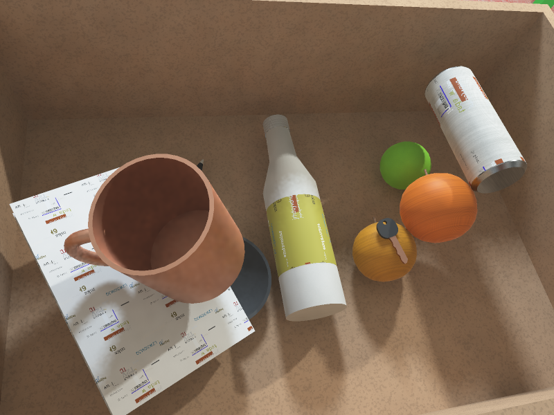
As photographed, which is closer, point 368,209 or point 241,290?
point 241,290

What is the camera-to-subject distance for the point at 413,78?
0.551 meters

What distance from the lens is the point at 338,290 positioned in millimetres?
410

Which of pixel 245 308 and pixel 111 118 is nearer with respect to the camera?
pixel 245 308

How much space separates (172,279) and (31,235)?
5.76 inches

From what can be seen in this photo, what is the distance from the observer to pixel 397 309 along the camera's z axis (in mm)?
469

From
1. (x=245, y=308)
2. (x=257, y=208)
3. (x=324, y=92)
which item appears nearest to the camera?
(x=245, y=308)

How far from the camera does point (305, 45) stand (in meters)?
0.470

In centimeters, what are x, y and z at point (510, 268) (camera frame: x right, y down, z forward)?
(28.0, 7.3, 52.0)

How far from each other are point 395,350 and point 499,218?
9.19 inches

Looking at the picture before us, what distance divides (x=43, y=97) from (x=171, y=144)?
0.142 m

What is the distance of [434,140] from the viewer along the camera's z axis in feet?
1.953

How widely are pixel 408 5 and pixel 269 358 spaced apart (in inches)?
15.12

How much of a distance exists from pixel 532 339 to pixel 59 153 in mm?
564

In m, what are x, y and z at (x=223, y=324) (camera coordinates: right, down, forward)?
(-0.047, 0.102, 0.380)

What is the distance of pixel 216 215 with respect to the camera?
281mm

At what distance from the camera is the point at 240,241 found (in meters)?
0.355

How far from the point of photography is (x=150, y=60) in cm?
45.1

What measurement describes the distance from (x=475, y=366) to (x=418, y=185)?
0.661 ft

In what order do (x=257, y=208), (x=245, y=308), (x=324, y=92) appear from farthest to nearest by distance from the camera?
(x=324, y=92), (x=257, y=208), (x=245, y=308)

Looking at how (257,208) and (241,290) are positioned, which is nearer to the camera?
(241,290)

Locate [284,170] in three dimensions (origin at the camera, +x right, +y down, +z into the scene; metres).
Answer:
(0.008, -0.039, 0.460)

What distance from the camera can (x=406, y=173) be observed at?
1.639 feet
